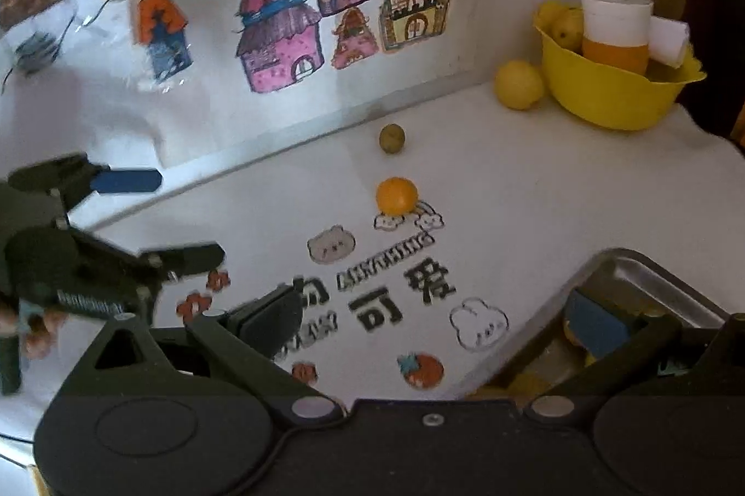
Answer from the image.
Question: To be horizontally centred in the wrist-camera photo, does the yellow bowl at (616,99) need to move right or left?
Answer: left

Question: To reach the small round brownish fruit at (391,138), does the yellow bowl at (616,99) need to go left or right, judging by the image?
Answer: left

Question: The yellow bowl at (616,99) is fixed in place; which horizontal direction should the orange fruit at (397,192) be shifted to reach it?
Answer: right

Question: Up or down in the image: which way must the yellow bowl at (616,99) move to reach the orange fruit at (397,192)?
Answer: down

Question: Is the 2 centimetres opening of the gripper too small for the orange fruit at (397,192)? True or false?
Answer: True.

